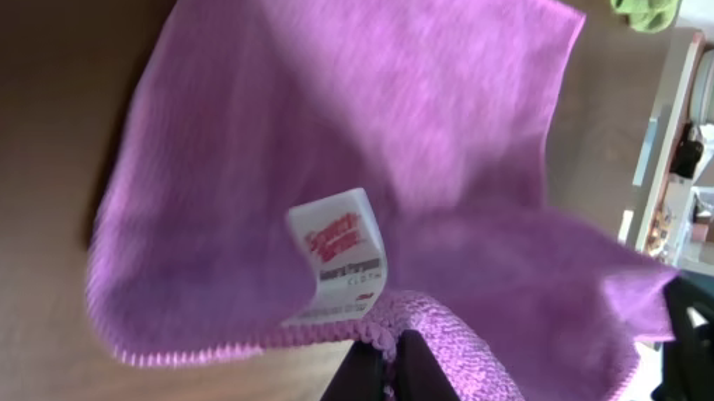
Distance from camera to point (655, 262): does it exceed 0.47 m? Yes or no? No.
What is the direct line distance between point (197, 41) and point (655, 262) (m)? 0.269 m.
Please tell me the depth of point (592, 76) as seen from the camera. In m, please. 0.447 m.
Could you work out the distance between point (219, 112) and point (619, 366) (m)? 0.204 m.
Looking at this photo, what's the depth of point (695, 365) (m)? 0.246 m.
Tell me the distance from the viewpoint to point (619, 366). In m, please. 0.205 m.
